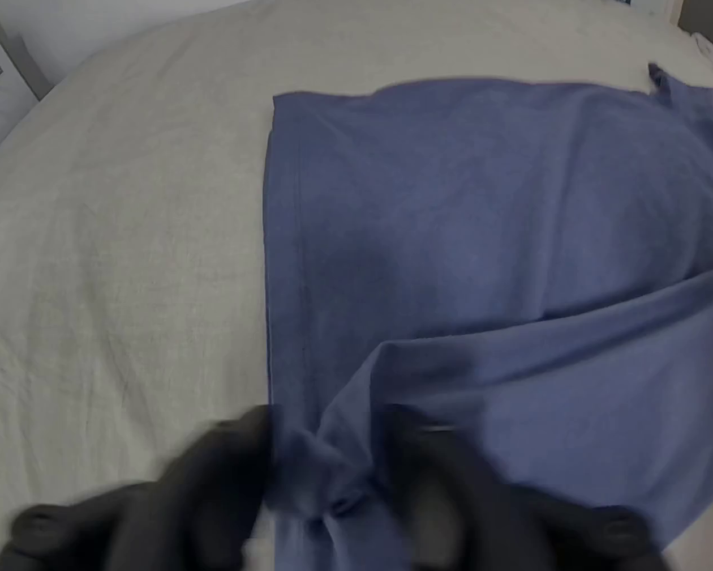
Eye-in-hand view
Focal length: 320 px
Estimate the true distance between the point at (511, 246) and the point at (419, 196).
=> about 2.4 in
The point at (225, 258) — depth?
=> about 6.9 in
how far apart the point at (225, 258) and the point at (501, 348)
=> about 6.0 in
Which is nearer to us in this shot, the point at (573, 96) or the point at (419, 196)?
=> the point at (419, 196)
Looking at this photo, what's the depth of the point at (501, 348)?
=> about 5.2 in
Distance of the point at (196, 328) from the lens?
=> about 6.2 in
